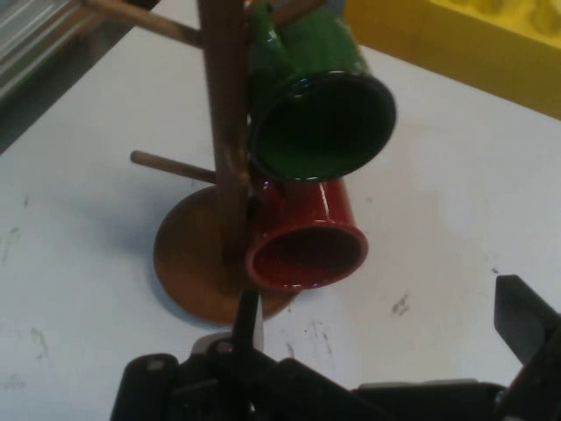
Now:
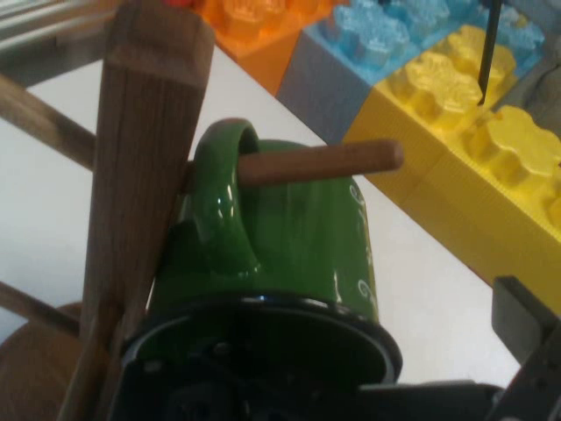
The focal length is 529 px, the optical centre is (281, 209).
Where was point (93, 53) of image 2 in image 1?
[110, 34]
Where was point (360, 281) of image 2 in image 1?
[358, 62]
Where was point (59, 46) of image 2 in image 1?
[82, 41]
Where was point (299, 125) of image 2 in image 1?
hidden
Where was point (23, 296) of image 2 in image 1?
[175, 161]
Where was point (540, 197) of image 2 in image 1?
[527, 14]
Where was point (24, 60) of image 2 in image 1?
[64, 58]
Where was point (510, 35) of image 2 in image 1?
out of view
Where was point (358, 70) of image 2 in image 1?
out of view
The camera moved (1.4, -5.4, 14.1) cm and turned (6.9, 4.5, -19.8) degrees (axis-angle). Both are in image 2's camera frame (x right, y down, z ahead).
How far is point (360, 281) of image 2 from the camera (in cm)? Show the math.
Same point in image 1: (358, 62)
Lens distortion: small
With the camera's turn undone = (358, 62) rotated by (-6.9, -4.5, 19.8) degrees = (348, 155)
Parallax in y = 155 - 281 = -126 px
Pixels from centre = 155 - 209 = -54 px
Depth = (focal length * move down - pixels from centre * move ahead) / parallax = (529 * (-5.4) - (-54) * 14.1) / (-126) = (-2856.6 - (-761.4)) / (-126) = -2095.2 / (-126) = 16.6 cm
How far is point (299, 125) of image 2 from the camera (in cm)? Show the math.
Same point in image 1: hidden, so can't triangulate
Estimated depth: about 60.4 cm
